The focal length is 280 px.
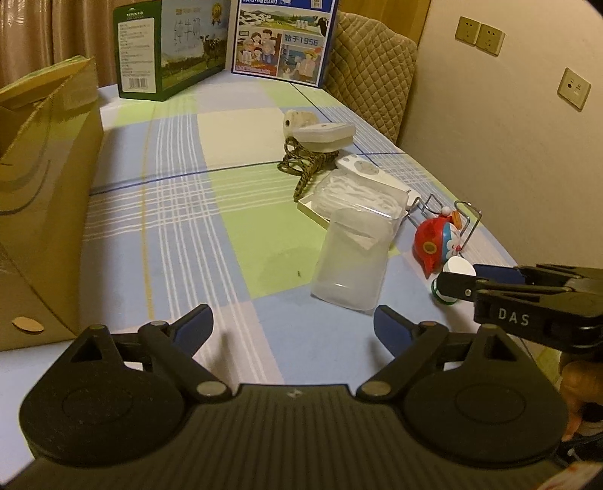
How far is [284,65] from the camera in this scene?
557 mm

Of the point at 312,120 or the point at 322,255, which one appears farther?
the point at 312,120

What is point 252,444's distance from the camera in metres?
0.04

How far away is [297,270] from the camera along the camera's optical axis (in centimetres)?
23.0

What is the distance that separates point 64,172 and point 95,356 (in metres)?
0.19

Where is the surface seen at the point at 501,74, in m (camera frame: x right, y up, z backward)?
(0.593, 0.475, -0.535)

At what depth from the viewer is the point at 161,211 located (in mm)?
253

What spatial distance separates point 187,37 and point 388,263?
0.54m

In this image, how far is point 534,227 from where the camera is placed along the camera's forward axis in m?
0.58

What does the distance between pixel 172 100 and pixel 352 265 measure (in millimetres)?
447

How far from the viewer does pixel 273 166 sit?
0.33 metres

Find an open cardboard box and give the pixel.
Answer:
[45,196]

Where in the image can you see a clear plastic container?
(351, 264)

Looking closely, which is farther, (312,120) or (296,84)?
(296,84)

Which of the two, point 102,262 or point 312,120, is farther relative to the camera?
point 312,120

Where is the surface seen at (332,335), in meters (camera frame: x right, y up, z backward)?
(0.028, -0.068, -0.192)

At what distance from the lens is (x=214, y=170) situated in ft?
1.01

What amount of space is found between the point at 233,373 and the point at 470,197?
0.89 m

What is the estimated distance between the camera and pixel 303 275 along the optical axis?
22.7cm
